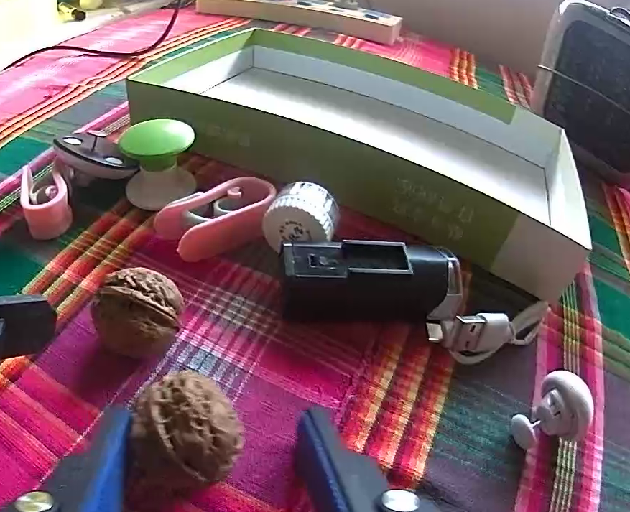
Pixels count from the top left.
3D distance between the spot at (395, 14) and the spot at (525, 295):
54.6 centimeters
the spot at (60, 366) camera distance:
12.3 centimeters
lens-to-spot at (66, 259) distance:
15.8 centimeters
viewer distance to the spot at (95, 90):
28.5 centimeters
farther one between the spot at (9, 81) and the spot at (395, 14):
the spot at (395, 14)
